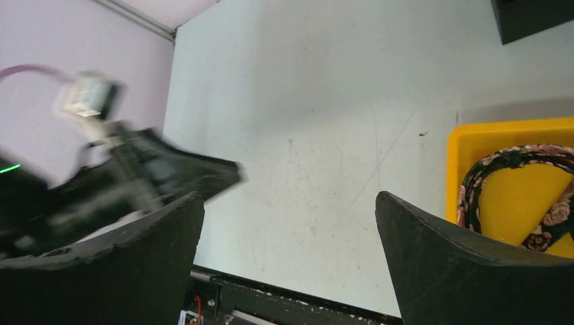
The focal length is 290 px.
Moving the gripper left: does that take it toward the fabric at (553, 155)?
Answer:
no
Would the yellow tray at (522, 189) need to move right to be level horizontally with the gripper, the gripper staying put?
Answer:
no
